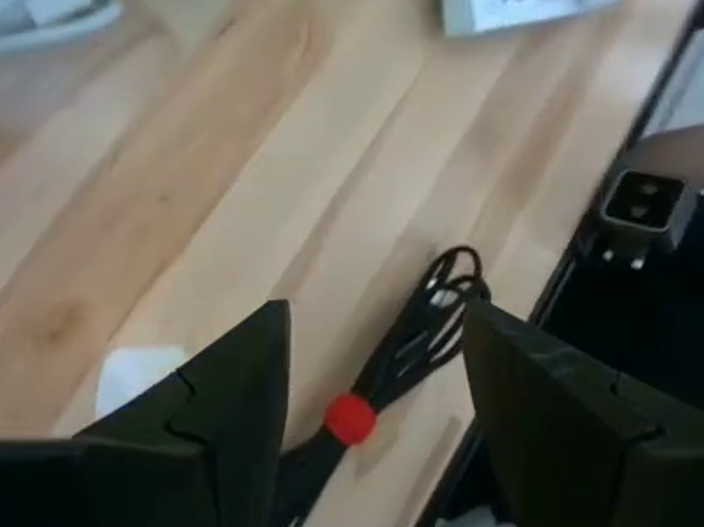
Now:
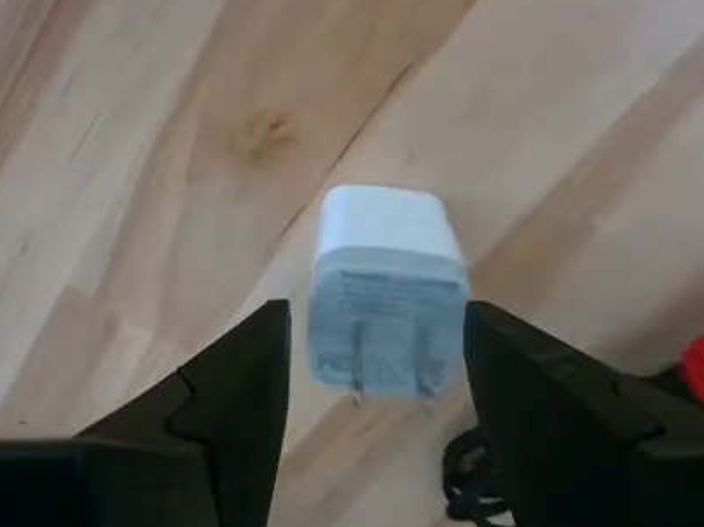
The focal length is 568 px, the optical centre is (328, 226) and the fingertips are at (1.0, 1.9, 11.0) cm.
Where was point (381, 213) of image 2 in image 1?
[144, 364]
